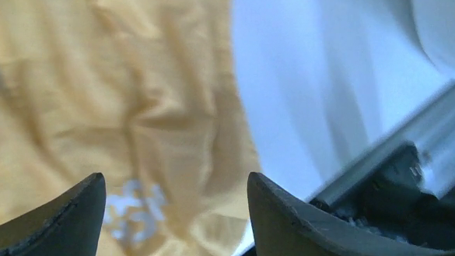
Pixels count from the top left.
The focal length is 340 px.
The gap between the jaw tips and the yellow cloth at pixel x=116, y=104 is about 144 millimeters.
